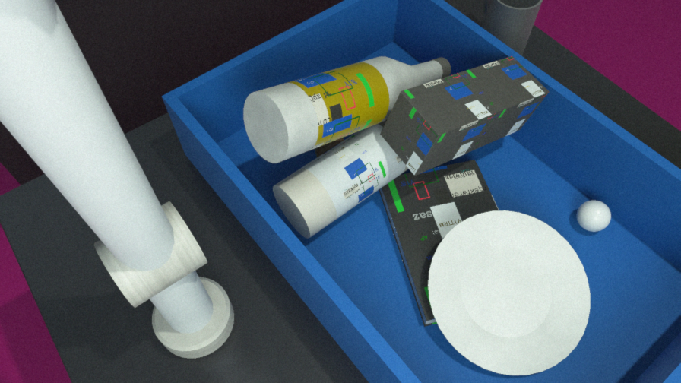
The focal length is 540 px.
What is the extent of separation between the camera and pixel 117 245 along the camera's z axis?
0.40m

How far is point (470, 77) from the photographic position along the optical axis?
647 mm

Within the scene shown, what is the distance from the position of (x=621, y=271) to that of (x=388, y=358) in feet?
1.15

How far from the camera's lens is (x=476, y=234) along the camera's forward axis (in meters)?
0.64

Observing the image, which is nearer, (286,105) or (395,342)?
(286,105)

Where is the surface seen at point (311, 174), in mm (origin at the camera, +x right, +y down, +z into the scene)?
(-33, -20, 637)

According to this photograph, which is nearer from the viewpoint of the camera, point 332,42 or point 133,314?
point 133,314

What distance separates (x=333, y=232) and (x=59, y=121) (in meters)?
0.46

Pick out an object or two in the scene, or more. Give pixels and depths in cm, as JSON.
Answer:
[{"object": "plate", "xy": [509, 292], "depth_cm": 62.6}, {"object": "bottle", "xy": [337, 180], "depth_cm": 63.6}, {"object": "ball", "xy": [593, 216], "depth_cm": 67.0}]

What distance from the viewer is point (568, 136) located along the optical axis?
69.9cm

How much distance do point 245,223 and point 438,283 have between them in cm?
24.6

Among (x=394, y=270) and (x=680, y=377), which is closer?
(x=680, y=377)

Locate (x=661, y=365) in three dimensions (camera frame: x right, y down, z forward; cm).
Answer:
(32.6, 17.7, 55.1)

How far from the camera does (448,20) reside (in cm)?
76.3

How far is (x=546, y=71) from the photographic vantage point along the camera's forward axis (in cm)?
85.9

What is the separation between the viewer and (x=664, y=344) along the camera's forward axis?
619 millimetres

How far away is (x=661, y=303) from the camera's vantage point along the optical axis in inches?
25.42

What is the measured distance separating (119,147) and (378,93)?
34.6 centimetres
